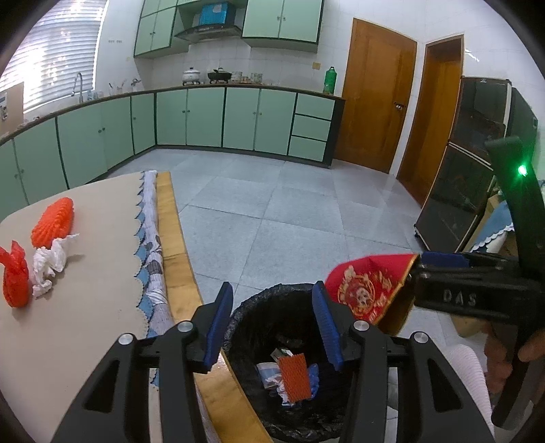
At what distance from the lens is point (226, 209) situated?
1238 mm

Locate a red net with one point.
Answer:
(15,276)

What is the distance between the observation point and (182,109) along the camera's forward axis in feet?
6.24

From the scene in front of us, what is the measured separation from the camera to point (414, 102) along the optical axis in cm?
177.1

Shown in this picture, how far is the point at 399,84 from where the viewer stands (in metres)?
1.76

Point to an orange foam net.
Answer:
[295, 377]

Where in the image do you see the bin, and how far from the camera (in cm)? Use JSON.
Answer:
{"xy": [245, 314], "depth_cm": 38.8}

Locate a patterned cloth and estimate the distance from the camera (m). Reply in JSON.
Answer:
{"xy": [150, 239], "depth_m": 0.223}

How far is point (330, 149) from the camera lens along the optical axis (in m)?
1.97

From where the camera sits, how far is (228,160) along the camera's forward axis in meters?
1.96

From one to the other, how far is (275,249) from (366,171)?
1.93 m

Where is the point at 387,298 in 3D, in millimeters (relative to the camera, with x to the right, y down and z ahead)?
(87, 51, 135)

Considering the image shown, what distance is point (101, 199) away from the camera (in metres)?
0.28

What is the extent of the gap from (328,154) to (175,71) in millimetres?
2393

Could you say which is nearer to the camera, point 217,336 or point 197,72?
point 217,336

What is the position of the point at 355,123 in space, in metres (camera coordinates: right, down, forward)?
(1.031, -1.343, 2.191)

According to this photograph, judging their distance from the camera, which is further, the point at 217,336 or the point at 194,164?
the point at 194,164

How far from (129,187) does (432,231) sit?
1480 mm

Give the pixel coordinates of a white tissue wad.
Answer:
(51, 262)

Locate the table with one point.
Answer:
[85, 273]

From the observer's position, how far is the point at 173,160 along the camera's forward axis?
6.170ft

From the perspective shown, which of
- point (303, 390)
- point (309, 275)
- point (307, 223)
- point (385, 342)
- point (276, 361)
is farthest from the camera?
point (307, 223)

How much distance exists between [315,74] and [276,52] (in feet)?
1.80
